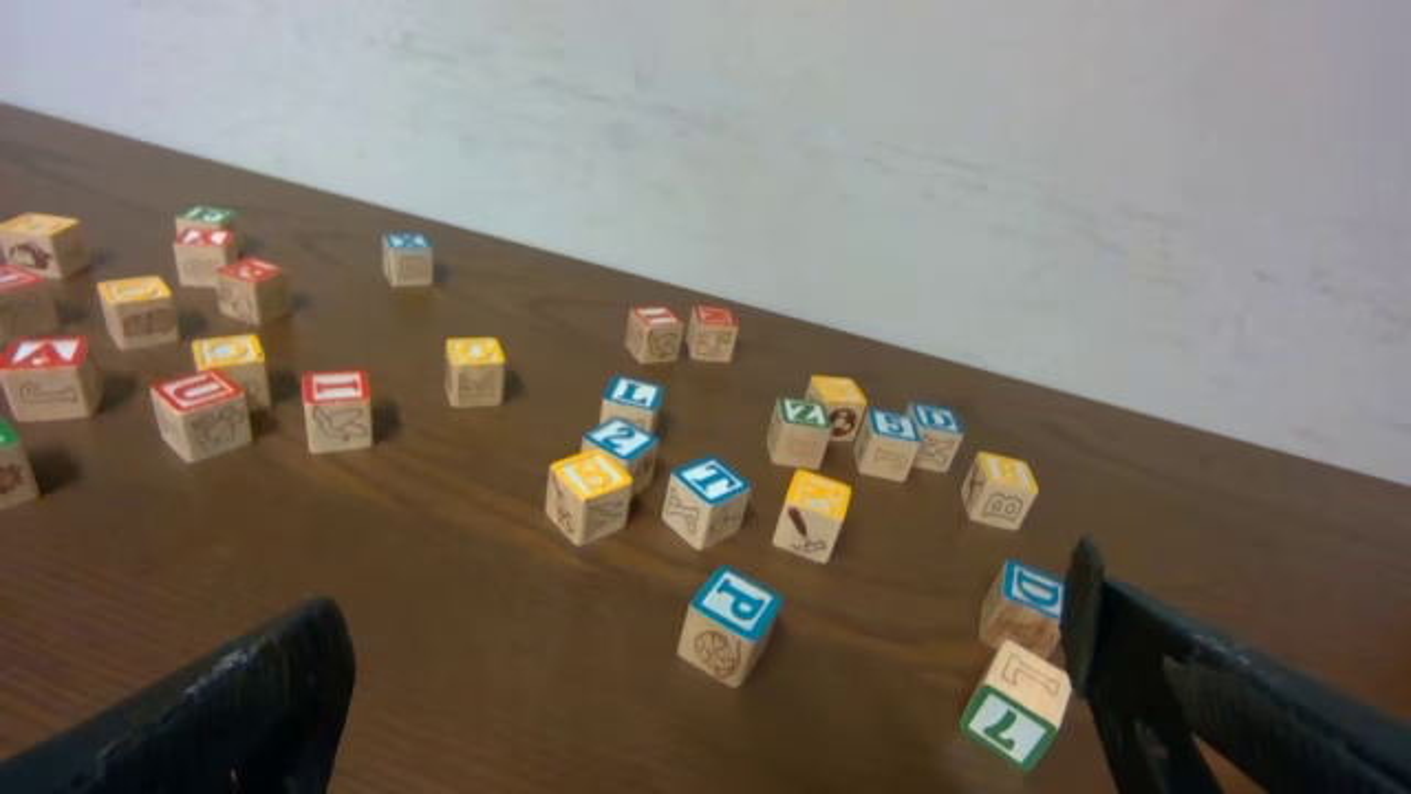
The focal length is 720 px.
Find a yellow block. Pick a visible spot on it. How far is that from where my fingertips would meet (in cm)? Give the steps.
Where the fingertips would meet: pixel (697, 657), depth ≈ 9.5 cm
Yellow block: pixel (821, 495), depth ≈ 36.2 cm
Ahead = object depth - fingertip depth = 36.2 - 9.5 = 26.7 cm
Right of the fingertips ≈ 6.2 cm
Down from the fingertips ≈ 1.6 cm
Straight-line distance = √(ahead² + right² + down²) = √(26.7² + 6.2² + 1.6²) = 27.5 cm
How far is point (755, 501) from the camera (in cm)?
40.0
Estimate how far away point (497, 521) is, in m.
0.35
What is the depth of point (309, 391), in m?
0.35
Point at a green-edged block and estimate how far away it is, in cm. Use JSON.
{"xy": [1002, 724], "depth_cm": 28.4}
